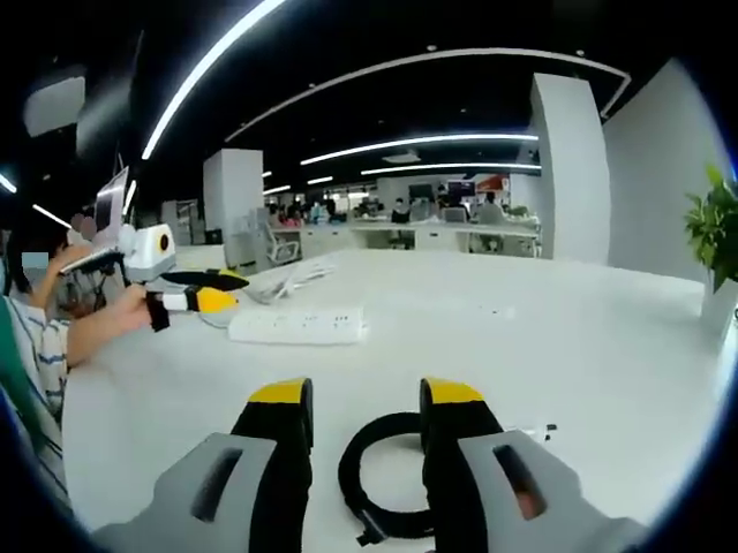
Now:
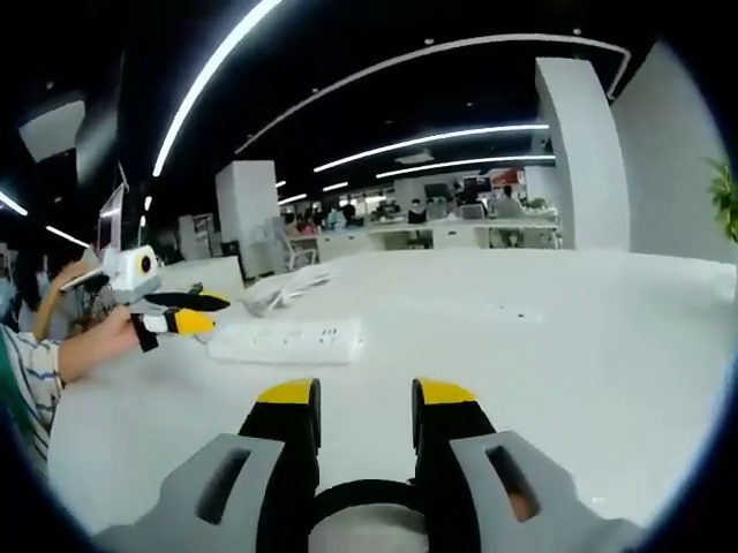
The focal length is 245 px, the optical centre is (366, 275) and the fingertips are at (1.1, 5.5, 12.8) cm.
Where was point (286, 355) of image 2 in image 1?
[305, 337]
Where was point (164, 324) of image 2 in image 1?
[184, 302]
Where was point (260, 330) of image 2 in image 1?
[276, 315]
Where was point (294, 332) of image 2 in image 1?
[311, 317]
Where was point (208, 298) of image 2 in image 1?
[228, 278]
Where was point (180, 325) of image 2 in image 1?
[201, 303]
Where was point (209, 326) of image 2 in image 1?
[232, 304]
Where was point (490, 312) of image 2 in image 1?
[475, 312]
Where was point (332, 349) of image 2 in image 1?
[344, 333]
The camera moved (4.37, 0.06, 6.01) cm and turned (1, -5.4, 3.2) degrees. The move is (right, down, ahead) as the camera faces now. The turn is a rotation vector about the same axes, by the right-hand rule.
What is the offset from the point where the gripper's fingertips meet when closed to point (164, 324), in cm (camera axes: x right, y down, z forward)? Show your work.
Match in image 1: (184, 302)
Lens distortion: too large to triangulate
Estimated depth: about 21.1 cm
Right of the camera: about -23.9 cm
Down from the camera: about 5.8 cm
Offset = (right, down, depth) - fingertips = (-23.9, 5.8, 21.1) - (1.1, 5.5, 12.8) = (-25.0, 0.3, 8.3) cm
Is that point where the fingertips would close? no
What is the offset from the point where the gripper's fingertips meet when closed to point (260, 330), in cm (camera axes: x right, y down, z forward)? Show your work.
Match in image 1: (276, 315)
Lens distortion: too large to triangulate
Estimated depth: about 29.2 cm
Right of the camera: about -13.9 cm
Down from the camera: about 7.1 cm
Offset = (right, down, depth) - fingertips = (-13.9, 7.1, 29.2) - (1.1, 5.5, 12.8) = (-15.0, 1.6, 16.4) cm
Is that point where the fingertips would close? no
